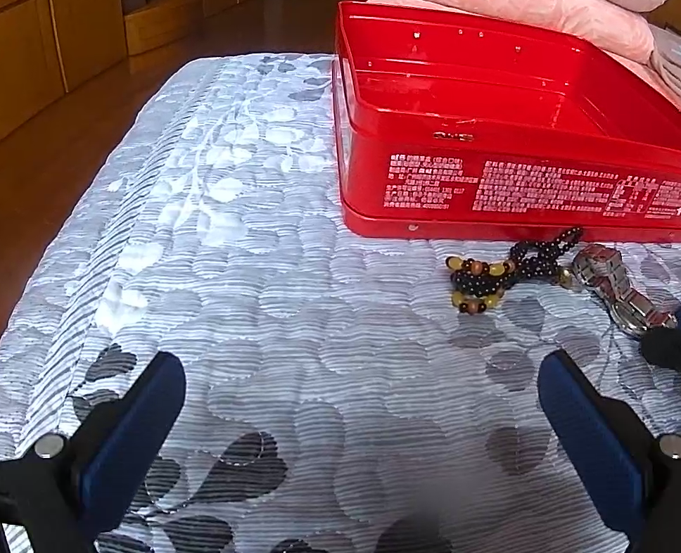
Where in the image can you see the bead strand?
(490, 272)

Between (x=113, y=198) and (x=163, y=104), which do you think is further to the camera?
(x=163, y=104)

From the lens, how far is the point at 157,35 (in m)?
1.573

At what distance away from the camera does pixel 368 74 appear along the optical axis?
0.361m

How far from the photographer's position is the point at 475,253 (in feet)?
0.696

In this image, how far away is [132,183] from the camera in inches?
9.16

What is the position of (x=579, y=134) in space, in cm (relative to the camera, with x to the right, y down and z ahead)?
(11.0, -6.4, 17.0)

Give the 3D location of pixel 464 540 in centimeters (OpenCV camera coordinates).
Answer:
(3.9, 8.8, 11.9)

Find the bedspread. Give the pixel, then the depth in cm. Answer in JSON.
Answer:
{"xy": [233, 283], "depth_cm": 18.7}

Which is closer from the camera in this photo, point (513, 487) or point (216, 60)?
point (513, 487)

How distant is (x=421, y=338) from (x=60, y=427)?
5.86 inches

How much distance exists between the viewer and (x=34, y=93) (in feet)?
3.678

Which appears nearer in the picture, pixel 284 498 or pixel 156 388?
pixel 156 388

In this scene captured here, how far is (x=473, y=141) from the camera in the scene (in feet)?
0.567

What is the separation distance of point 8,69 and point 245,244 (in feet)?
4.686

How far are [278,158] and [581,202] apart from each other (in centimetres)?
17.8

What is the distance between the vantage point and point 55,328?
0.529 feet

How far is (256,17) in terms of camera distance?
209.8 cm

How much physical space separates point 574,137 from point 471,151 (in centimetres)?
5.2
